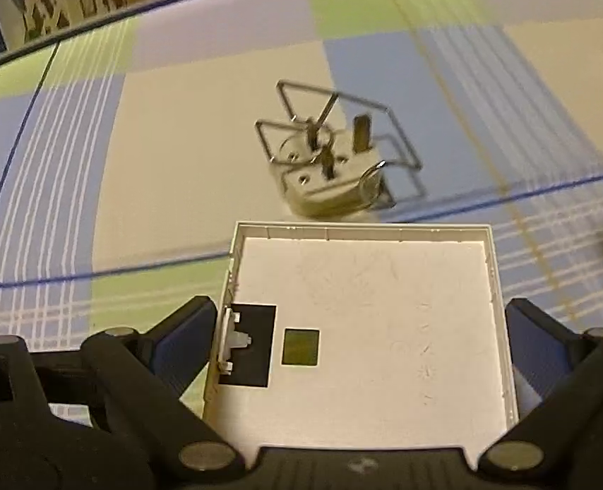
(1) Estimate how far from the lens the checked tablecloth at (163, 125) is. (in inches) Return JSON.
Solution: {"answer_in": 12.3}
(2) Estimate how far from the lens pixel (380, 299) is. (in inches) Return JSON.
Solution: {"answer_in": 6.3}
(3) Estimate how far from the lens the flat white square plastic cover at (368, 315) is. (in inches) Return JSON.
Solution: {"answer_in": 6.2}
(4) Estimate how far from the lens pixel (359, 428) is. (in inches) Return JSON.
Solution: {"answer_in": 5.5}
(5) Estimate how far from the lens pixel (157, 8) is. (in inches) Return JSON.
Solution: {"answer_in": 16.1}
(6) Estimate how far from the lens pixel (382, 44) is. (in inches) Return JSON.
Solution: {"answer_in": 14.0}
